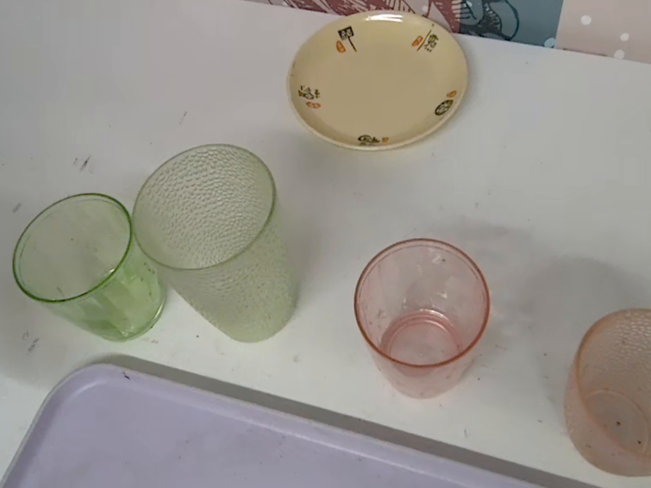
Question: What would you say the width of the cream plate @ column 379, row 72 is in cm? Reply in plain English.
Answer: Roughly 15.1 cm.

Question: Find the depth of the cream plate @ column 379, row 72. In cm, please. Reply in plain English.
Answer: Maybe 50.9 cm.

